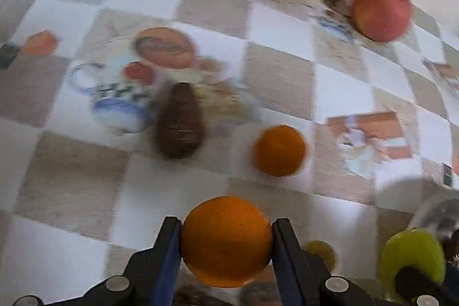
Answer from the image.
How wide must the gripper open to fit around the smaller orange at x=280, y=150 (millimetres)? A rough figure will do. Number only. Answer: 34
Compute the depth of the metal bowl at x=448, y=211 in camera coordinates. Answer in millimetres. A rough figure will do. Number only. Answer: 238
